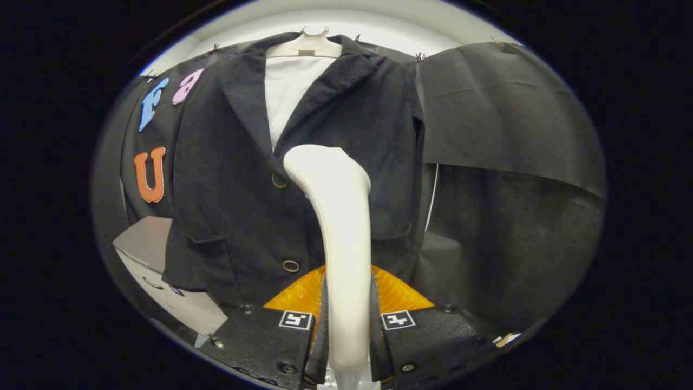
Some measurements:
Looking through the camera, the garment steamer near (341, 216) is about 12 cm away.
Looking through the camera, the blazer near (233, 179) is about 16 cm away.
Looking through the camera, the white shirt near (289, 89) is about 17 cm away.
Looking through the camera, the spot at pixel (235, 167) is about 16 cm away.
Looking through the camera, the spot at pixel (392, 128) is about 21 cm away.
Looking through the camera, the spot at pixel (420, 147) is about 25 cm away.
